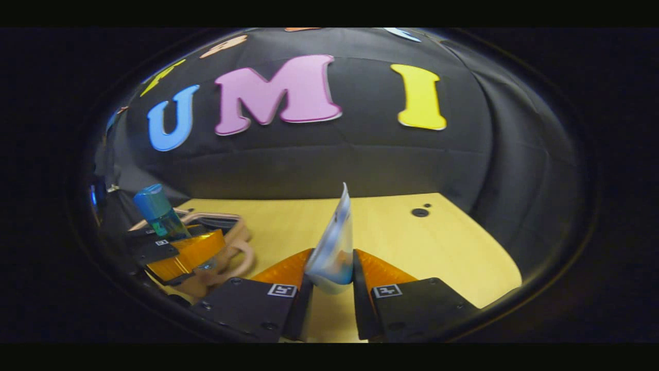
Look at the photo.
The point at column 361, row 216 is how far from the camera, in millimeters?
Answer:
420 mm.
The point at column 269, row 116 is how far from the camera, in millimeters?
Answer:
373 mm.
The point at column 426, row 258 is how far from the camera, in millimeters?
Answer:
234 mm.
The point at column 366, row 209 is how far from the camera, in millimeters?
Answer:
448 mm.
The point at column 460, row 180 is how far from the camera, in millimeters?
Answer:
467 mm.
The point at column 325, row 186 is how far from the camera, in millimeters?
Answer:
501 mm.
